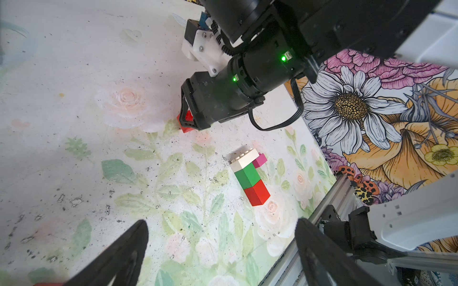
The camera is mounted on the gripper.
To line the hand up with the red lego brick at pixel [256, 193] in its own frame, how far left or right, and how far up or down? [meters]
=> Move the gripper 0.066 m right and 0.151 m down.
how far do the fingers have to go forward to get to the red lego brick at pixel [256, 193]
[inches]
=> 7.1 in more.
